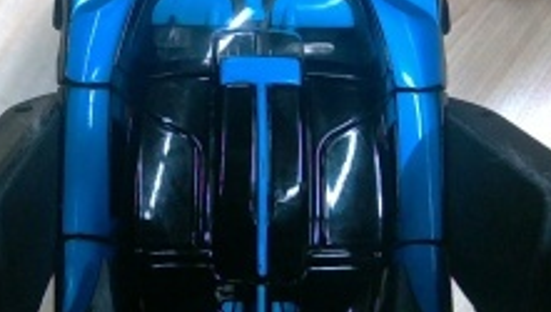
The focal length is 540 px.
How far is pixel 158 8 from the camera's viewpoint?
0.081 metres

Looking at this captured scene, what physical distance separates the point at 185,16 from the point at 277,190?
0.030 m

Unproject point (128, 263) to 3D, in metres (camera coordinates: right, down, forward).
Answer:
(-0.022, 0.016, 0.079)

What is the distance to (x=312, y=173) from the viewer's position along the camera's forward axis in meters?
0.082

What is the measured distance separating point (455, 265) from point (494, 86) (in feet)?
0.464

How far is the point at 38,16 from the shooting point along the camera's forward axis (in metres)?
0.194

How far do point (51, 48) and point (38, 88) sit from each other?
16mm

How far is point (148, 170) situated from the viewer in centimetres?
8.0

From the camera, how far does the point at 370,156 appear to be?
3.35 inches

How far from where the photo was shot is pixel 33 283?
73mm

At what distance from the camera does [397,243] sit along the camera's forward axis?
0.085 m

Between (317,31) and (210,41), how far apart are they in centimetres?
1.7

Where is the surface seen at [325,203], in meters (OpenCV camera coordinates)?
(0.007, 0.007, 0.083)

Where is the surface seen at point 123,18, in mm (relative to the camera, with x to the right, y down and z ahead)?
(-24, -21, 81)

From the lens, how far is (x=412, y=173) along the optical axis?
0.087 meters

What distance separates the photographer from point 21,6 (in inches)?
7.64
